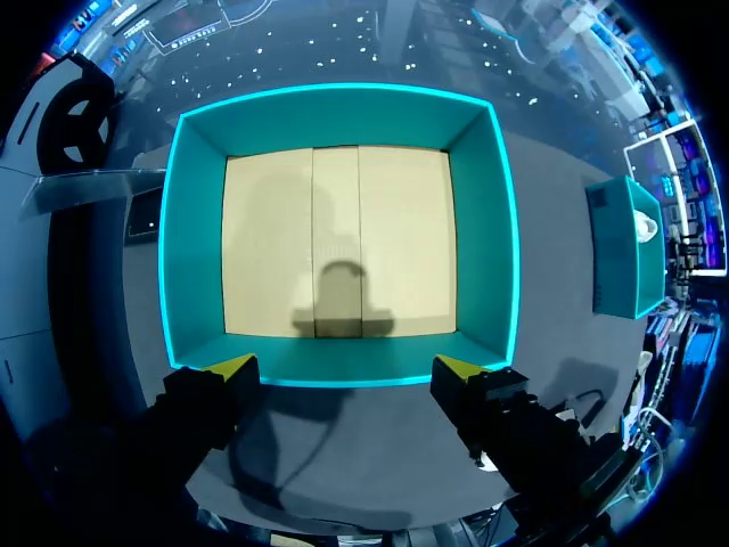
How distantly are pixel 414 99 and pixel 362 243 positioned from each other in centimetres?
20.1

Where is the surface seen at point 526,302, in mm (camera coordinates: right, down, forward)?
(303, 53, 349)

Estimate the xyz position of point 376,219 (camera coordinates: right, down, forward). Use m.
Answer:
(0.028, -0.075, 0.332)

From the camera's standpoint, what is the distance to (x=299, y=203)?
0.327 m

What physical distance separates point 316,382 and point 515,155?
484mm

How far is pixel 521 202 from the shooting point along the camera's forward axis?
0.345 metres

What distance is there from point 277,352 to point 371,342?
124 mm

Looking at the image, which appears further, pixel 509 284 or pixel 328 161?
pixel 328 161

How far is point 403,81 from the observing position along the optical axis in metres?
0.330

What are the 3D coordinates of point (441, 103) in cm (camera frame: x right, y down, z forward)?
(9.6, -19.2, 21.2)

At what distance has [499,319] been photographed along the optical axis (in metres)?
0.228

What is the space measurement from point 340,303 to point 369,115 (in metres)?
0.251

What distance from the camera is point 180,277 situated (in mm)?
225

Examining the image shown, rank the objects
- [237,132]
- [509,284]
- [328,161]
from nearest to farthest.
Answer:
[509,284] → [237,132] → [328,161]

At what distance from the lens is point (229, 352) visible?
0.246 m

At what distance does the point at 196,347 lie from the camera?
9.62 inches

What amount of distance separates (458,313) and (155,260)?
52.1 centimetres

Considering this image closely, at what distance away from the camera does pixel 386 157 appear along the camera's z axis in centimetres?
33.0

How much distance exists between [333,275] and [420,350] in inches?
6.04

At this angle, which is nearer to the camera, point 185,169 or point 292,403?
point 185,169

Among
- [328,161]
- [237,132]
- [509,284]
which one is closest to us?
[509,284]

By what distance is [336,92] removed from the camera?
0.204 metres
